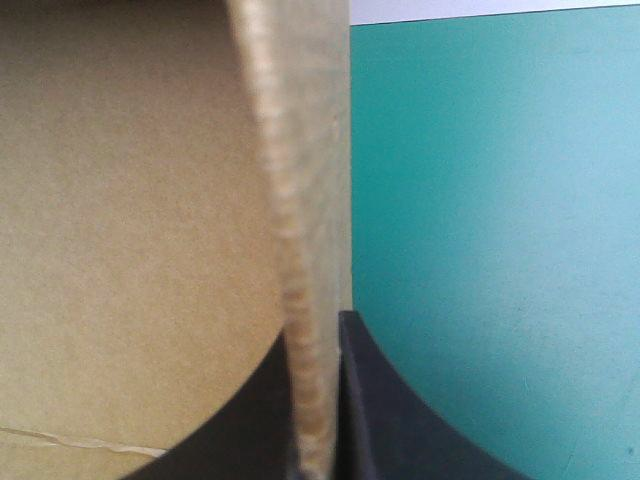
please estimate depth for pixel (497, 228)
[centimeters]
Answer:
43.3 centimeters
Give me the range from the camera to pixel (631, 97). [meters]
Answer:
0.420 meters
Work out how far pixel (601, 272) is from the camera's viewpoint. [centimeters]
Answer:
38.4 centimeters
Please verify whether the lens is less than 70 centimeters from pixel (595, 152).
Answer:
Yes
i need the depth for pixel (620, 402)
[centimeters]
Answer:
34.7 centimeters
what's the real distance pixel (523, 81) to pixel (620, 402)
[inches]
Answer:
11.3 inches
